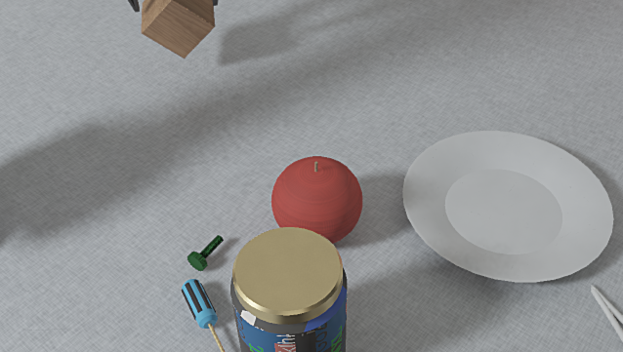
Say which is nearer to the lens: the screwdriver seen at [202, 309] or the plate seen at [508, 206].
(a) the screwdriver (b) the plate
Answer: a
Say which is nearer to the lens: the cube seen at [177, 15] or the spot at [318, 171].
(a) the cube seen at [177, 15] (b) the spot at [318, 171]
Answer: b
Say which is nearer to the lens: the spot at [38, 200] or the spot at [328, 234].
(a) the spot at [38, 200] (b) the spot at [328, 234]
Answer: b
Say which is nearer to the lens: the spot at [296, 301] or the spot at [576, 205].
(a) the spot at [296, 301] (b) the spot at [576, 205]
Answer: a
